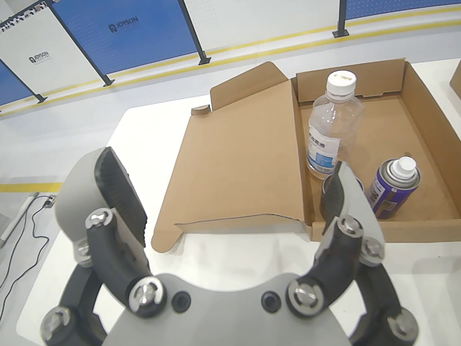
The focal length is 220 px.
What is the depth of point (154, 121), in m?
0.608
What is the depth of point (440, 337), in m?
0.206
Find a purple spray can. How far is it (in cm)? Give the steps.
Location: (392, 186)
Endpoints: (376, 172), (407, 198)
Size in pixels = √((407 − 376)² + (198 − 172)²) = 40 px
Physical size ≈ 4.5 cm
Depth = focal length × physical size ÷ size in pixels = 220 × 4.5 ÷ 40 = 24.8 cm
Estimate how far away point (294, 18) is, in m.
2.082
